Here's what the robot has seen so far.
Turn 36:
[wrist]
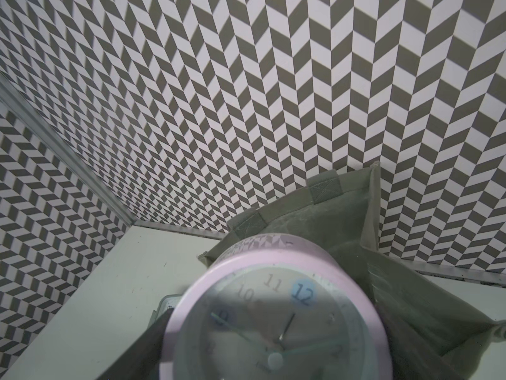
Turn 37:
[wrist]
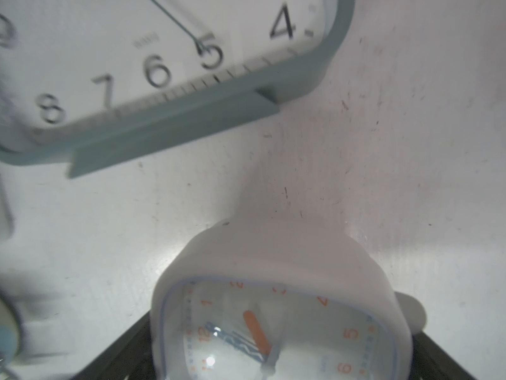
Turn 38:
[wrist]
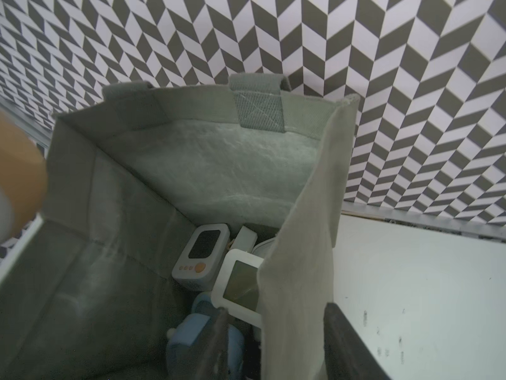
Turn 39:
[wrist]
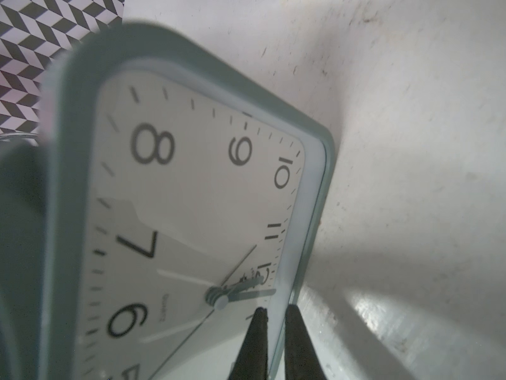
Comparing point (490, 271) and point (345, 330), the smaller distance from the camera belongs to point (490, 271).
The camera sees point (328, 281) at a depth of 10 centimeters.
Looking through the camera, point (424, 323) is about 8 centimeters away.
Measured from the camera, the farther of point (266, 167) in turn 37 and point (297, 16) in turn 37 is point (266, 167) in turn 37.
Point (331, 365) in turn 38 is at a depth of 8 centimeters.
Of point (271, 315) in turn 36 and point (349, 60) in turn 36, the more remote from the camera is point (349, 60) in turn 36.
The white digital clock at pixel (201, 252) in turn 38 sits 31 centimeters from the camera.
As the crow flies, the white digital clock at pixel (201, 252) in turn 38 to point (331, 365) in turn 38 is 26 centimeters.
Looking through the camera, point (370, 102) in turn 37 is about 11 centimeters away.
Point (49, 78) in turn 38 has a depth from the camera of 41 centimeters.
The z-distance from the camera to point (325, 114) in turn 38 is 14 centimeters.
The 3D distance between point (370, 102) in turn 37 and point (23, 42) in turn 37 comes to 16 centimeters.
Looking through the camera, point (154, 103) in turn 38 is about 18 centimeters away.
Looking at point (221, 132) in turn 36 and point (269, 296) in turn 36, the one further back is point (221, 132) in turn 36.
